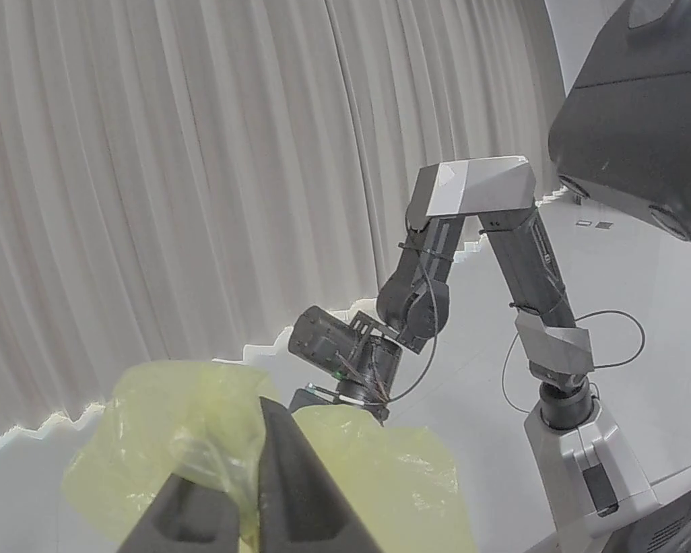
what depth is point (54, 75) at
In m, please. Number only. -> 0.80
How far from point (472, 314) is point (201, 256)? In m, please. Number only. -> 1.26
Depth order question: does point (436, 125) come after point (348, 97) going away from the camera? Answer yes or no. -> yes
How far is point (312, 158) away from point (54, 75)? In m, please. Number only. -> 1.11
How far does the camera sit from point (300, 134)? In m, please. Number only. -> 1.43
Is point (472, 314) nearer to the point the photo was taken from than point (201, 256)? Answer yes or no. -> no
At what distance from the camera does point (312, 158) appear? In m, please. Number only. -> 1.49
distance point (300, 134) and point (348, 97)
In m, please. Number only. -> 0.31
